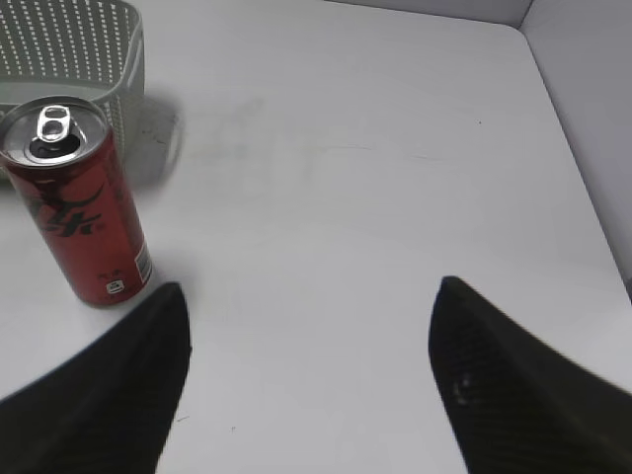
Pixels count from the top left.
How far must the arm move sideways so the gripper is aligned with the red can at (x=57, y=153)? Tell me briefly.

Looks like 11.7 centimeters to the left.

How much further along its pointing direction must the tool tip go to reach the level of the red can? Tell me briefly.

Looks like 12.4 centimeters.

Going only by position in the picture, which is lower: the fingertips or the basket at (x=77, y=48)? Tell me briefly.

The fingertips are lower in the picture.

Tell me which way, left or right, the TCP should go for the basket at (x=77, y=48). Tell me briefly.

left

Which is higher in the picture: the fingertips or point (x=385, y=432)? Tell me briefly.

In the picture, the fingertips appear higher than point (x=385, y=432).

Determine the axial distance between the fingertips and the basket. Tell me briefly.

Roughly 38.4 centimeters ahead of the tips.

